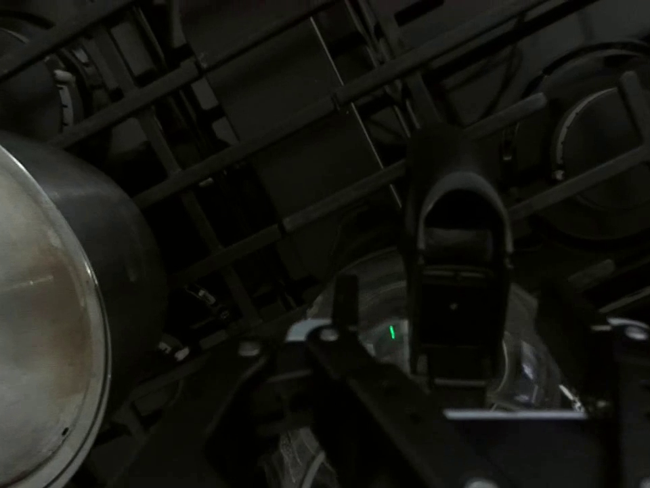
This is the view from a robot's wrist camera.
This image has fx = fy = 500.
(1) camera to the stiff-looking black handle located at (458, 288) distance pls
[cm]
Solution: about 15.8 cm
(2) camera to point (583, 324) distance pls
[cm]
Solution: about 12.8 cm
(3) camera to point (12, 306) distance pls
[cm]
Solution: about 20.4 cm
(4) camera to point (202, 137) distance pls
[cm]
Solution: about 31.7 cm
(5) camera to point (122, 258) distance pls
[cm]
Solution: about 23.8 cm
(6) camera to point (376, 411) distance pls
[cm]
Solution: about 8.8 cm
